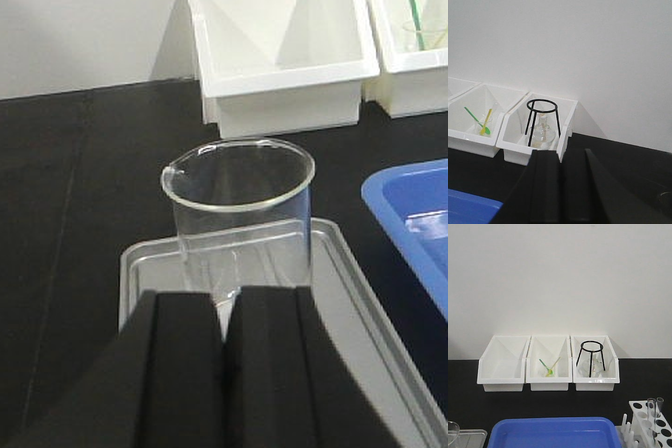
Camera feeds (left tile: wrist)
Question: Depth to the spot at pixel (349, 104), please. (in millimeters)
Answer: From where the picture was taken, the spot at pixel (349, 104) is about 594 millimeters away.

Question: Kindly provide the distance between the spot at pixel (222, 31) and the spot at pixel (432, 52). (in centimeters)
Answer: Going straight from the spot at pixel (222, 31) to the spot at pixel (432, 52) covers 26.6 centimeters.

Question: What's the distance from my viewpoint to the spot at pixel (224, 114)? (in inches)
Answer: The estimated depth of the spot at pixel (224, 114) from the camera is 23.0 inches.

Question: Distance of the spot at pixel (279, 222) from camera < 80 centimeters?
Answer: Yes.

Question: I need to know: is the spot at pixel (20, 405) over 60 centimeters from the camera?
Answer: No.

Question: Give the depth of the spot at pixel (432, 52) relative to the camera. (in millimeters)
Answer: The spot at pixel (432, 52) sits 568 millimeters from the camera.

